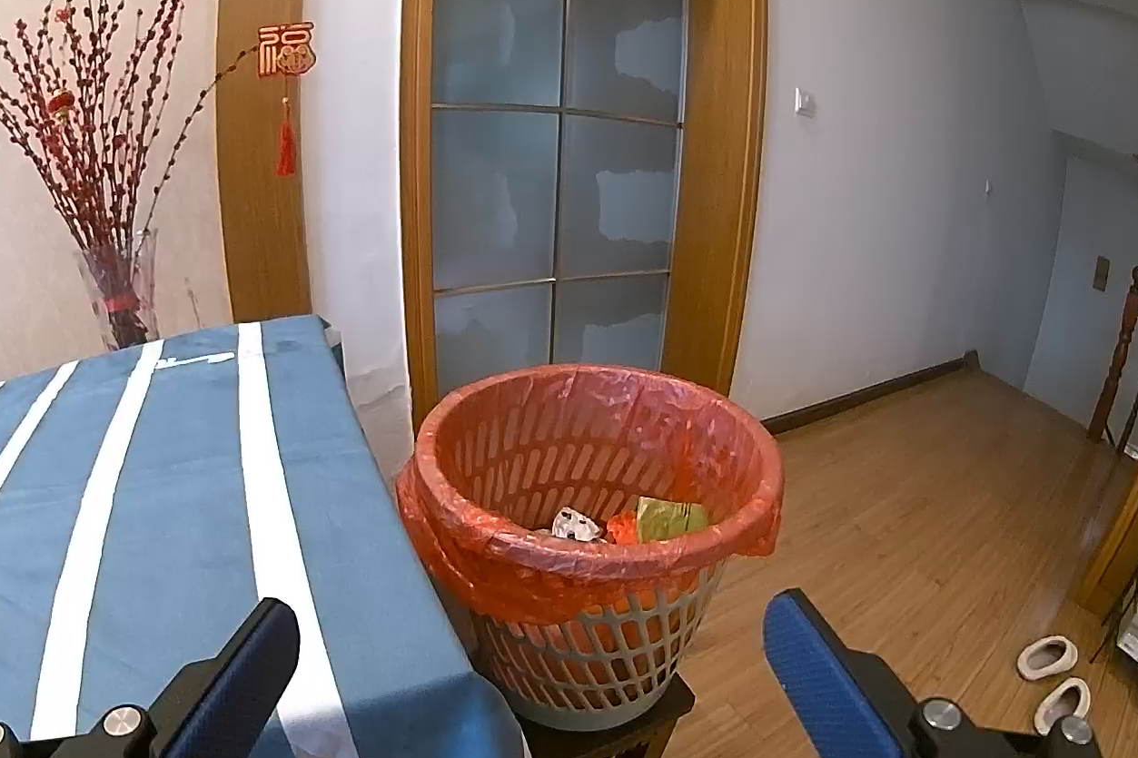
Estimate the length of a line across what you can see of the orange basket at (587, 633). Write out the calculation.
True span ≈ 26.3 cm
Opposite edges: (433, 410), (701, 615)
Span in pixels = √((701 - 433)² + (615 - 410)²) = 337 px
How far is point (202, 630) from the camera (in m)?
0.226
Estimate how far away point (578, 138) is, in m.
1.412
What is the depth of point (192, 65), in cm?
69.1
